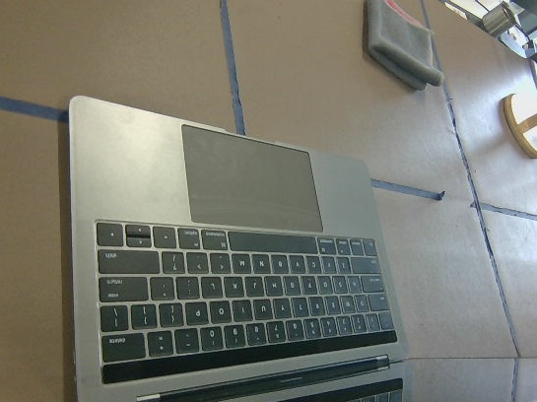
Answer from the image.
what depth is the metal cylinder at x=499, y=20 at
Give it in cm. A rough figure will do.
99 centimeters
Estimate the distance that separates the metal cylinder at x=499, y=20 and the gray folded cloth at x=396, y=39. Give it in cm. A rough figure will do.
52 centimeters
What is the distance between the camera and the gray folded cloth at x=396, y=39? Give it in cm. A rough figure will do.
62 centimeters
